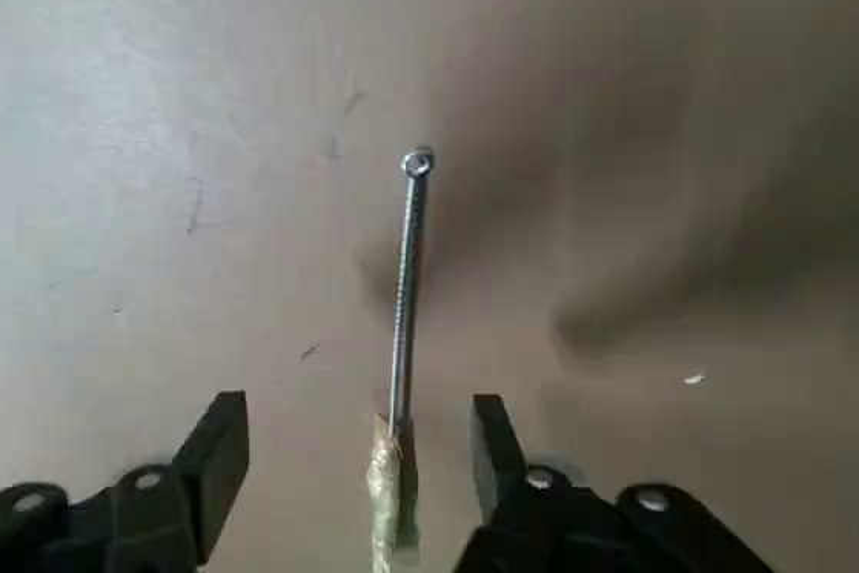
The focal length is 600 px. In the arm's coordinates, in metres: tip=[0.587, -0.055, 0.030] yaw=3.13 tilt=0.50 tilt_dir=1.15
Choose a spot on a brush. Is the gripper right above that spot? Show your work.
Brush: at (407, 298)
Spot straight below the gripper: (387, 338)
Offset right in the image ≈ 0.007 m
Offset up in the image ≈ 0.018 m
Image right, in the arm's axes = (cos(yaw), sin(yaw)) = (cos(3.13), sin(3.13)) = (-1.000, 0.012)
Image up, in the arm's axes = (-sin(yaw), cos(yaw)) = (-0.012, -1.000)
Move = offset right · image right + offset up · image up = 0.007 · (-1.000, 0.012) + 0.018 · (-0.012, -1.000) = (-0.007, -0.018) m
Target = tip + move = (0.587, -0.055) + (-0.007, -0.018) = (0.580, -0.073) m
Distance to move = √((-0.007)² + (-0.018)²) = 0.019 m
Lined up (within 0.02 m)? 0.019 < 0.02, so yes
